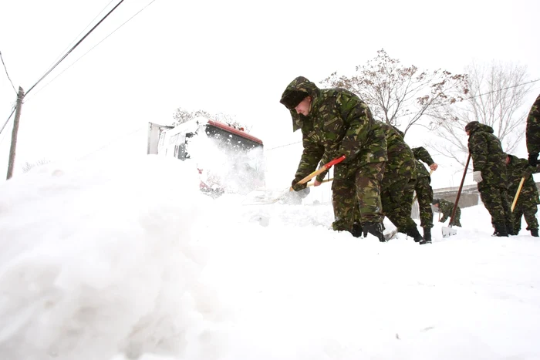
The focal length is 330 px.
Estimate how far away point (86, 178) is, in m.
1.45
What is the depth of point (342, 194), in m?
3.64
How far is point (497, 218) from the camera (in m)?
4.59
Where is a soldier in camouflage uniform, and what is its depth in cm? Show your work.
Pixel: (337, 139)
Edge pixels: (302, 76), (380, 240)
Span in the image = √((380 - 302)² + (240 - 76)²) = 182 px
Physical span ≈ 178.8 cm
Depth = focal length · physical span / span in the image = 330 · 178.8 / 182 = 324.2 cm
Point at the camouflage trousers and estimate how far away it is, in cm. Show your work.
Pixel: (358, 197)
Edge pixels: (340, 230), (377, 163)
Span in the image = √((377 - 340)² + (230 - 163)²) = 77 px
Physical span ≈ 74.4 cm
Depth = focal length · physical span / span in the image = 330 · 74.4 / 77 = 318.9 cm
